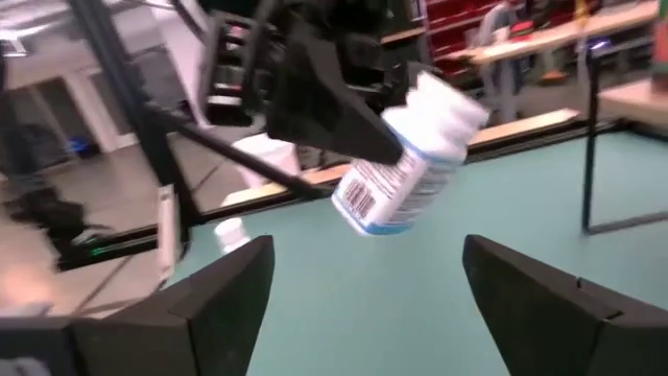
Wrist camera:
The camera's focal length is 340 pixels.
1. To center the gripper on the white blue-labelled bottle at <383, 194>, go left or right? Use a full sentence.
Horizontally, the white blue-labelled bottle at <383, 194> is offset from the gripper to the right.
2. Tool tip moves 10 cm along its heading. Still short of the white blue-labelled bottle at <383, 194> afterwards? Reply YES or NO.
NO.
